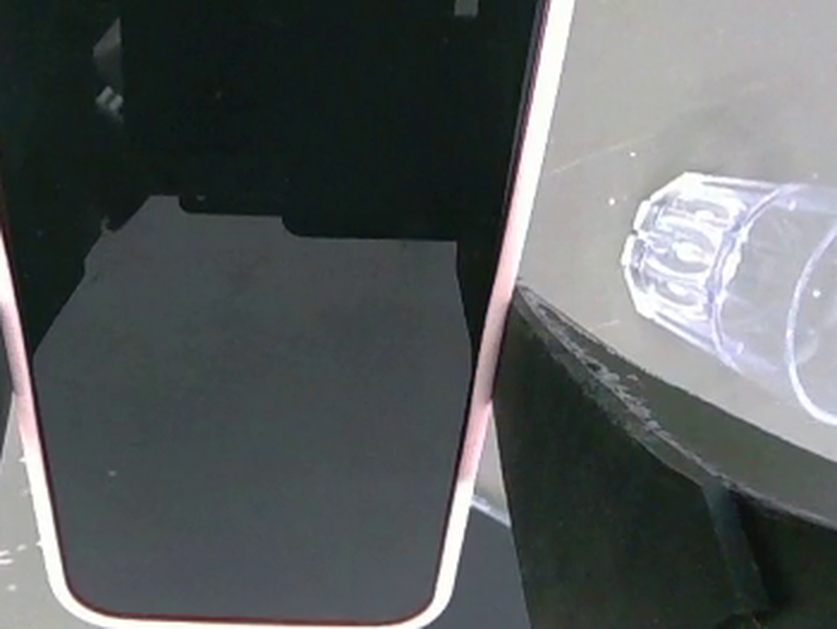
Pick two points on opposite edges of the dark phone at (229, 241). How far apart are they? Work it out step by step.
True span ≈ 6.8 cm
Edges: (3, 236), (498, 247)
Apparent span = √((498 − 3)² + (247 − 236)²) = 495 px
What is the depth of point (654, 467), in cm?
8.3
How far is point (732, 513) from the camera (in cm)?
7.0
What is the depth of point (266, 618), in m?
0.177
